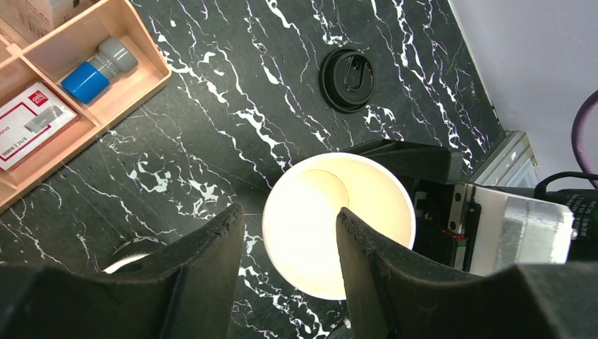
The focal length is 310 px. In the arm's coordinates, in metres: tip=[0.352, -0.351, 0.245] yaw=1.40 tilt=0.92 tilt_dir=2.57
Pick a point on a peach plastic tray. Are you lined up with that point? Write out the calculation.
Peach plastic tray: at (42, 60)
Where the gripper would land if lowered vertically: (202, 177)
Gap right in the picture: about -0.129 m
Gap up in the picture: about 0.097 m
Picture right, in the arm's axes = (cos(yaw), sin(yaw)) = (cos(1.40), sin(1.40)) = (0.170, 0.985)
Picture up, in the arm's axes = (-sin(yaw), cos(yaw)) = (-0.985, 0.170)
Move = gap right * picture right + gap up * picture up = -0.129 * (0.170, 0.985) + 0.097 * (-0.985, 0.170) = (-0.117, -0.111) m
New position = tip + move = (0.352, -0.351) + (-0.117, -0.111) = (0.235, -0.462) m
Distance to move = sqrt((-0.117)^2 + (-0.111)^2) = 0.161 m
Lined up (within 0.02 m)? 0.161 >= 0.02, so no
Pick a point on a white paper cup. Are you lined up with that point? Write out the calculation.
White paper cup: at (335, 180)
Where the gripper would land if lowered vertically: (202, 177)
Gap right in the picture: about 0.056 m
Gap up in the picture: about 0.009 m
Picture right, in the arm's axes = (cos(yaw), sin(yaw)) = (cos(1.40), sin(1.40)) = (0.170, 0.985)
Picture up, in the arm's axes = (-sin(yaw), cos(yaw)) = (-0.985, 0.170)
Move = gap right * picture right + gap up * picture up = 0.056 * (0.170, 0.985) + 0.009 * (-0.985, 0.170) = (0.001, 0.057) m
New position = tip + move = (0.352, -0.351) + (0.001, 0.057) = (0.353, -0.294) m
Distance to move = sqrt(0.001^2 + 0.057^2) = 0.057 m
Lined up (within 0.02 m)? 0.057 >= 0.02, so no
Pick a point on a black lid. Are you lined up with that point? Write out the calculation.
Black lid: at (345, 70)
Where the gripper would land if lowered vertically: (202, 177)
Gap right in the picture: about 0.183 m
Gap up in the picture: about 0.138 m
Picture right, in the arm's axes = (cos(yaw), sin(yaw)) = (cos(1.40), sin(1.40)) = (0.170, 0.985)
Picture up, in the arm's axes = (-sin(yaw), cos(yaw)) = (-0.985, 0.170)
Move = gap right * picture right + gap up * picture up = 0.183 * (0.170, 0.985) + 0.138 * (-0.985, 0.170) = (-0.105, 0.204) m
New position = tip + move = (0.352, -0.351) + (-0.105, 0.204) = (0.247, -0.147) m
Distance to move = sqrt((-0.105)^2 + 0.204^2) = 0.229 m
Lined up (within 0.02 m)? 0.229 >= 0.02, so no
